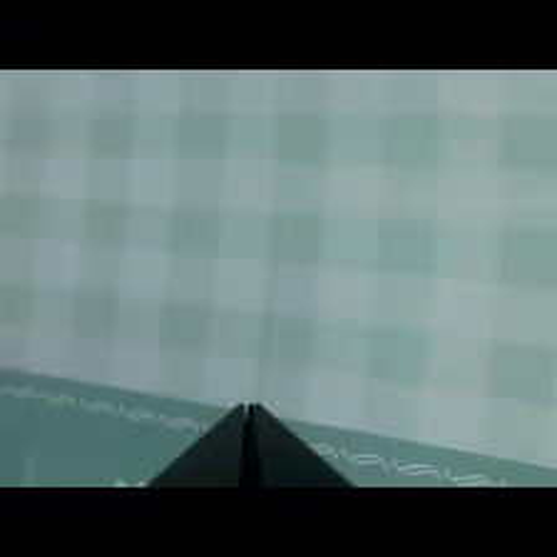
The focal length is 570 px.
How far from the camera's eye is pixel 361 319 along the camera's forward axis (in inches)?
16.71

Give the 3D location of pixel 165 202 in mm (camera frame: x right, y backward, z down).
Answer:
(-63, -468, -88)

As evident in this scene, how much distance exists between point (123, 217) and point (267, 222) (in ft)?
0.408

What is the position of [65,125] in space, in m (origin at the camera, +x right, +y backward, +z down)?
(-0.153, -0.495, -0.160)

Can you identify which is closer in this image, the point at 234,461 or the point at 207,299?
the point at 234,461

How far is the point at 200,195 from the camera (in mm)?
460

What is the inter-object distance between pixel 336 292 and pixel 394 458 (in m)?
0.128

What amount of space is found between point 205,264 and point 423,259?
16.7 centimetres

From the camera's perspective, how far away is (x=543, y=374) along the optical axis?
0.389m

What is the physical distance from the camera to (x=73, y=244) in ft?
1.606

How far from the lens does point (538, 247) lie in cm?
39.3

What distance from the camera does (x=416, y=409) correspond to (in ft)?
1.349

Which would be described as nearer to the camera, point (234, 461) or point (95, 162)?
point (234, 461)

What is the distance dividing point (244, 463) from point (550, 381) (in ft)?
0.973

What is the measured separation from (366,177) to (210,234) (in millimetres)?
129

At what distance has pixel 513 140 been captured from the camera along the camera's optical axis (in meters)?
0.400

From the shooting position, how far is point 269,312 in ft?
1.454

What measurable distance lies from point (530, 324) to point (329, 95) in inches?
8.71

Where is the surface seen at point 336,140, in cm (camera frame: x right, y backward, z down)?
(7.2, -43.3, -12.8)

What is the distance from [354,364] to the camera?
16.71 inches
